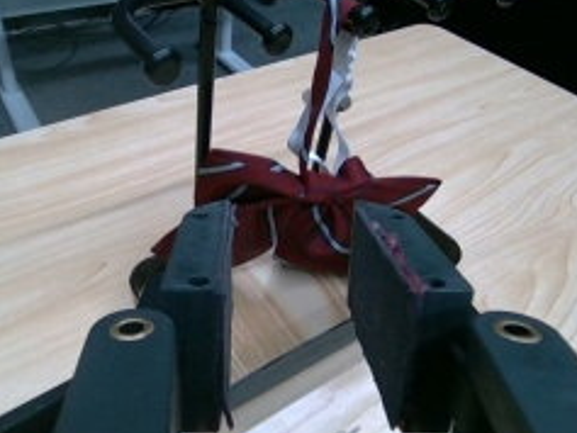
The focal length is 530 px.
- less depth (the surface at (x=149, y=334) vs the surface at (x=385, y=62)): the surface at (x=149, y=334)
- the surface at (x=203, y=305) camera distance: 7.5 cm
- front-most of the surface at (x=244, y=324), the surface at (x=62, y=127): the surface at (x=244, y=324)
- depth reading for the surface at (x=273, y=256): 35.4 cm
